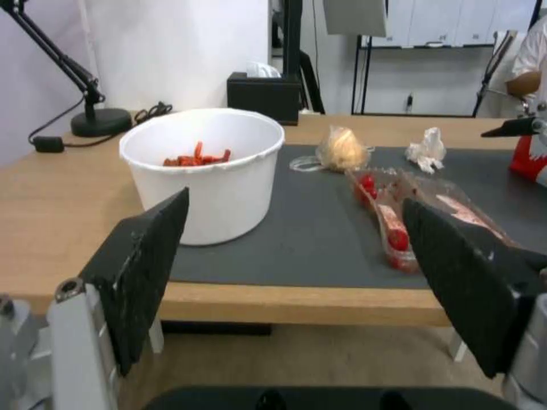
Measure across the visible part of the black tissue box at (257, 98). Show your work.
Actual size ≈ 19.4 cm
Edge pixels: (227, 96), (299, 101)
Apparent size = sqrt((299 - 227)^2 + (101 - 96)^2) = 72 px
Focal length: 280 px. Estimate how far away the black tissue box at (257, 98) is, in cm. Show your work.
Depth = focal length * actual size / apparent size = 280 * 19.4 / 72 = 75.4 cm
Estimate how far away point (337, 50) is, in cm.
288.0
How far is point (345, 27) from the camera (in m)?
1.921
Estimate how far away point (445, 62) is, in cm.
292.4
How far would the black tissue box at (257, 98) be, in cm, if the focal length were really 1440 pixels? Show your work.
Depth = focal length * actual size / apparent size = 1440 * 19.4 / 72 = 388.0 cm
